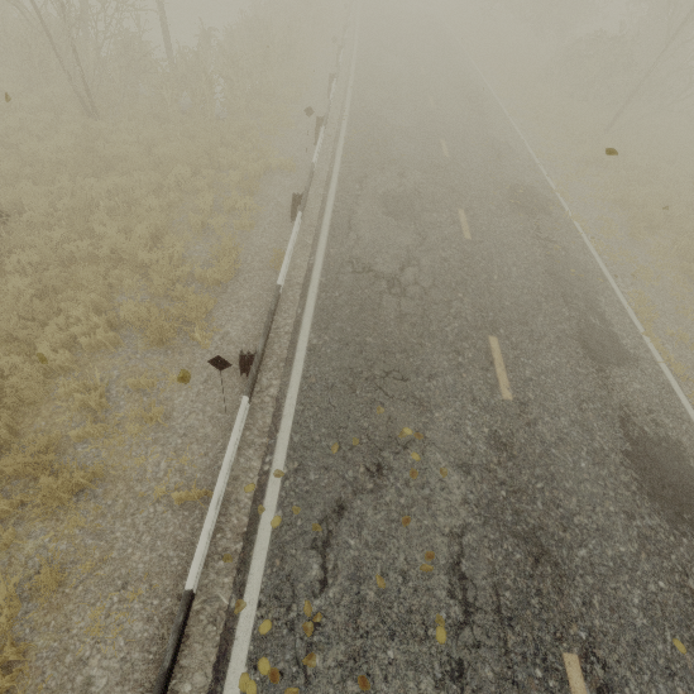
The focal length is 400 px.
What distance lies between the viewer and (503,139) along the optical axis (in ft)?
52.3

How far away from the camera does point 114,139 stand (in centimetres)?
1145

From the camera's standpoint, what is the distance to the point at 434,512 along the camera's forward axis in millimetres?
5502

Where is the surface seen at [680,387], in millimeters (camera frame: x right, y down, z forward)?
(6523, 788, 8075)

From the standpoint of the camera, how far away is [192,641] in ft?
14.4

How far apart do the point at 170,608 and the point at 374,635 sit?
91.6 inches

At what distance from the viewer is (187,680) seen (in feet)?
13.7

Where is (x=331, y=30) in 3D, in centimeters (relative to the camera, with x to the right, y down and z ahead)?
(-102, -2054, 2603)

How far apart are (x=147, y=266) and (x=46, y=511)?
5.13m

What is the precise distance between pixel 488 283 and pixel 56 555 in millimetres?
8880

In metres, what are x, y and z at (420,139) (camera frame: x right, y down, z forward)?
(2.62, -7.47, 14.55)

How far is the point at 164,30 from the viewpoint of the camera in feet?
53.3

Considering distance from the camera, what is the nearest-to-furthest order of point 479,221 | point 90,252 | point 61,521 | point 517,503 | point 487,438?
point 61,521 < point 517,503 < point 487,438 < point 90,252 < point 479,221

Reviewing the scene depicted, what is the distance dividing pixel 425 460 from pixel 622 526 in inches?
112

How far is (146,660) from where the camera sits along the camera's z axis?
426cm

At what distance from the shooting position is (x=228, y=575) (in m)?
4.85

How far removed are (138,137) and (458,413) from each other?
12.6 meters

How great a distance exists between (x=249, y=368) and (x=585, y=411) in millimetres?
5842

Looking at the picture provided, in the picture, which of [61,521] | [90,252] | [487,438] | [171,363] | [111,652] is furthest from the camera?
[90,252]

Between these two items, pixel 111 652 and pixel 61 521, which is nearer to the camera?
pixel 111 652

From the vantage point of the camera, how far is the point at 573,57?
21.9 m

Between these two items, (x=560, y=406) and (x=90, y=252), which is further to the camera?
(x=90, y=252)
